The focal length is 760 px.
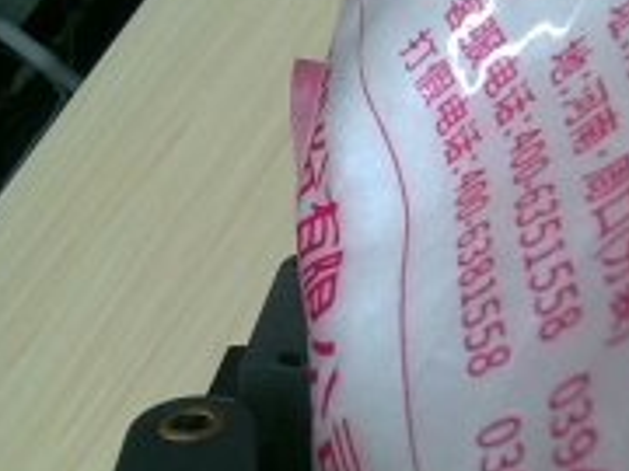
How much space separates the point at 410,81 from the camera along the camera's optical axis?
9.0 centimetres

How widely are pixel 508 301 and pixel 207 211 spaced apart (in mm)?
278

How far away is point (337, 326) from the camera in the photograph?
0.087 metres

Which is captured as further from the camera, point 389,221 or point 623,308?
point 389,221

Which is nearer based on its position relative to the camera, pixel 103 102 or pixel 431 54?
pixel 431 54

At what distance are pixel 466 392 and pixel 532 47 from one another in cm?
3.6

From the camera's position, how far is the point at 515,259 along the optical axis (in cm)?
7.0

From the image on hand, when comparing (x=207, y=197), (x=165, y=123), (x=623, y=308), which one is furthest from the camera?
(x=165, y=123)

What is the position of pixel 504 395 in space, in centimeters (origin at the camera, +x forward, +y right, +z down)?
(6.6, 1.7, 1.4)

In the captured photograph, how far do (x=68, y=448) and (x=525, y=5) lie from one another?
292 mm

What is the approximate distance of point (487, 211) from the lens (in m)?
0.076

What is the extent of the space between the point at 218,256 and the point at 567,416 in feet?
0.880

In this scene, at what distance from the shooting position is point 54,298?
0.377m

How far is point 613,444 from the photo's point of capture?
0.056 meters

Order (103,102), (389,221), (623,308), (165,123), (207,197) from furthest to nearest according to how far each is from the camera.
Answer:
(103,102) > (165,123) > (207,197) > (389,221) > (623,308)

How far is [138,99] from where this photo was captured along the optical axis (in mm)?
419

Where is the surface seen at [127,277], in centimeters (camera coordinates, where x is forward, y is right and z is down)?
(35.1, -8.2, 1.9)

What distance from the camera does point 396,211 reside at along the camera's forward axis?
0.283 ft

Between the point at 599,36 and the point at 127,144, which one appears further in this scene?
the point at 127,144

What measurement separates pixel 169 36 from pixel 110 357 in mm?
187

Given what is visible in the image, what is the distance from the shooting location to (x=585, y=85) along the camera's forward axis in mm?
71

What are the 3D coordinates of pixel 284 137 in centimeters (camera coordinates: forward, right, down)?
(33.3, -1.1, -4.1)
